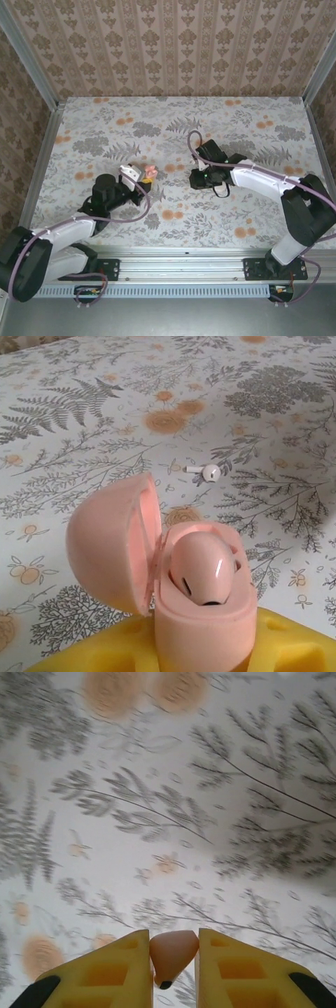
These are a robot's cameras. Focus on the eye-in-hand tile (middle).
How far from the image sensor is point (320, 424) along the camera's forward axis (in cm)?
38.1

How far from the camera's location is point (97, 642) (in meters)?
0.07

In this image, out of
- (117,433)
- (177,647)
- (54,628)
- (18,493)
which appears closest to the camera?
(177,647)

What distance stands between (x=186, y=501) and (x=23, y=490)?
137mm

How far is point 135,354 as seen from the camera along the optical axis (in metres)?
0.51

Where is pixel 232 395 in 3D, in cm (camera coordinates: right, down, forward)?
(7.8, -13.2, 42.7)

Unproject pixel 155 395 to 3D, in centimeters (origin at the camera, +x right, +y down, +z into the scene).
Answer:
(-1.4, -12.9, 42.5)

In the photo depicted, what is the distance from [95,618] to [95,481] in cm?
12.9

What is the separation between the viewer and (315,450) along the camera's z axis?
1.142 feet

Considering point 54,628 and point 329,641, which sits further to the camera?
point 54,628

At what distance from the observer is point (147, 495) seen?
8.8cm

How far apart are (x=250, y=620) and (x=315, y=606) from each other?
0.622ft

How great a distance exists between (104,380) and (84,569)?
1.389 ft

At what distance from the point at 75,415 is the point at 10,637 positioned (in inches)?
9.67

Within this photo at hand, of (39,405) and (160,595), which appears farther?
(39,405)

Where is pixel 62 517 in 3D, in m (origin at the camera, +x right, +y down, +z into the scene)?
(-0.082, 0.011, 0.287)

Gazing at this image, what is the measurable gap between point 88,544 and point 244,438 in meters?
0.32

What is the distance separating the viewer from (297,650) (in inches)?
2.66

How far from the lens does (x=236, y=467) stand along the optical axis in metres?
0.33

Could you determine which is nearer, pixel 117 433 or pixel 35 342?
pixel 117 433

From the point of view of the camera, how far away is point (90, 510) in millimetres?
69

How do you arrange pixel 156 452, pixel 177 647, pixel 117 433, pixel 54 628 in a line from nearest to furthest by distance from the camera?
pixel 177 647
pixel 54 628
pixel 156 452
pixel 117 433

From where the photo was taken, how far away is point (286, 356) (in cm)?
51.1
